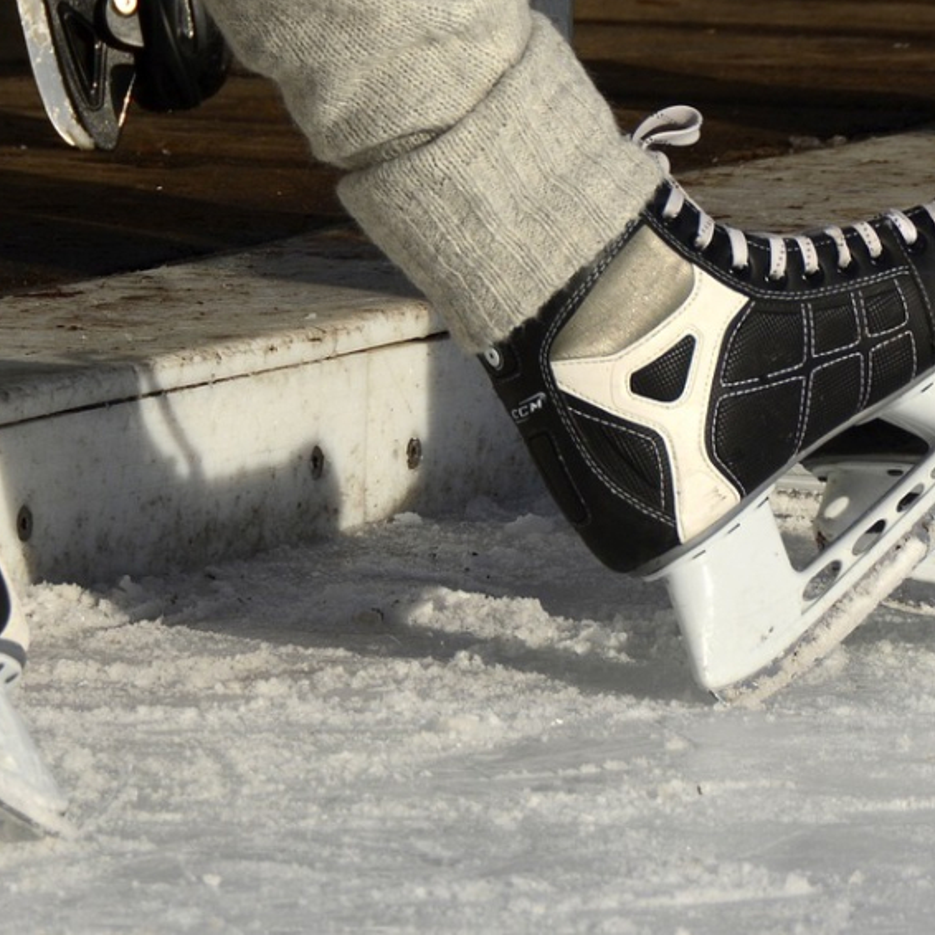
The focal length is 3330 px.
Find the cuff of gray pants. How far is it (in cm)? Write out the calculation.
Position in the image: (507, 194)
Endpoints: (412, 280), (607, 108)
Span in pixels = √((607 − 412)² + (280 − 108)²) = 260 px
Physical span ≈ 13.0 cm
Distance = focal length × physical span / span in pixels = 3330 × 13.0 / 260 = 166.5 cm
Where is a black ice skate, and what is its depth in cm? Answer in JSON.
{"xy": [772, 390], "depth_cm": 173.6}
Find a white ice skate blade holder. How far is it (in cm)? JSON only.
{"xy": [902, 524], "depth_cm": 177.4}
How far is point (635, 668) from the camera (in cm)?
180.9
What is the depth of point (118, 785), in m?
1.599
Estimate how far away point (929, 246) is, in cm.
180.1
